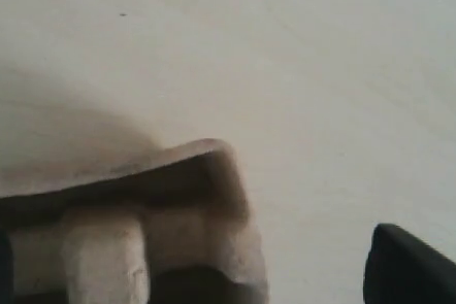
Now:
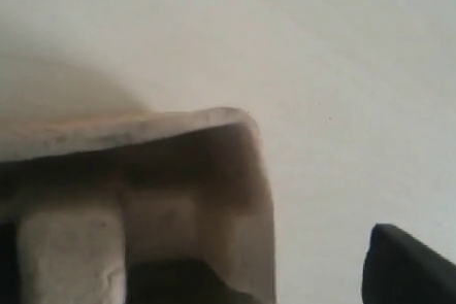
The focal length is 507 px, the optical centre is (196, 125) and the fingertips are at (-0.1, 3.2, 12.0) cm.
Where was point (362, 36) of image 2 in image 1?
[361, 83]
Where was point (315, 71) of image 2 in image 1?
[319, 113]
